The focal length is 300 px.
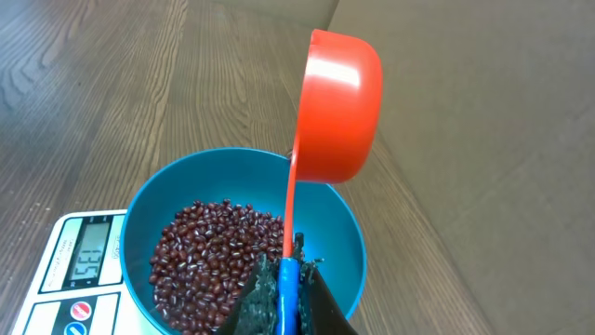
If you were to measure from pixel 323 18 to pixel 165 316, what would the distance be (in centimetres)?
87.2

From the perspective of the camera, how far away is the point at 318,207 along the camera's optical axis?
0.27 m

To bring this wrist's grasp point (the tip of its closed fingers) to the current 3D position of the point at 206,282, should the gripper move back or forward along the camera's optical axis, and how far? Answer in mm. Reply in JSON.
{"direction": "forward", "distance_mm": 126}

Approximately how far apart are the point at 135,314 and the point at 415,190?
1.331 feet

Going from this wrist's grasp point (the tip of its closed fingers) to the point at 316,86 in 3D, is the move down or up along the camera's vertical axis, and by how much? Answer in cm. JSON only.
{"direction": "up", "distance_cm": 6.4}

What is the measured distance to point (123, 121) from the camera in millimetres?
390

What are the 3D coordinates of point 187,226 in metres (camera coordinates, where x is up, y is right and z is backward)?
(-0.049, -0.089, -0.248)

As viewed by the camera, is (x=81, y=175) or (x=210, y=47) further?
(x=210, y=47)

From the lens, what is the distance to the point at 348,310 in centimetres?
19.0

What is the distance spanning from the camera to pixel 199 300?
0.699 ft

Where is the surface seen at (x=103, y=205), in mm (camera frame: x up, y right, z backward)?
(-39, -191, -299)

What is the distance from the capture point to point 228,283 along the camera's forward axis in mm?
227

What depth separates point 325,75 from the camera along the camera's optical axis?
110mm

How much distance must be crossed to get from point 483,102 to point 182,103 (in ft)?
1.35

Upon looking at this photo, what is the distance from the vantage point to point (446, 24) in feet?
1.44

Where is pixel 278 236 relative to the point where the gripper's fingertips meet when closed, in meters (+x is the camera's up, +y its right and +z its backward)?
(-0.030, -0.015, -0.183)

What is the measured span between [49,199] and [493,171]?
0.48 meters

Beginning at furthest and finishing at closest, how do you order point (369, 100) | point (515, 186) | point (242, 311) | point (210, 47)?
point (210, 47), point (515, 186), point (369, 100), point (242, 311)

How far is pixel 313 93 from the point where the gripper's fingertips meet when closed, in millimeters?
63

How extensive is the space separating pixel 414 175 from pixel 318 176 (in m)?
0.40

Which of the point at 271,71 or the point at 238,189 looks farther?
the point at 271,71

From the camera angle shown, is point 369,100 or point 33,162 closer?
point 369,100

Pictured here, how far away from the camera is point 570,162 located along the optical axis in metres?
0.28

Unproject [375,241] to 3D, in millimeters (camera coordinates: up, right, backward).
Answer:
(-94, 101, -378)

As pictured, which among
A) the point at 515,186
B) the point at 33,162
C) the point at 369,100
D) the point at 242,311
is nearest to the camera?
the point at 242,311

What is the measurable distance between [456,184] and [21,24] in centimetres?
69.4

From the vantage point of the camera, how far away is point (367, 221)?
0.40 m
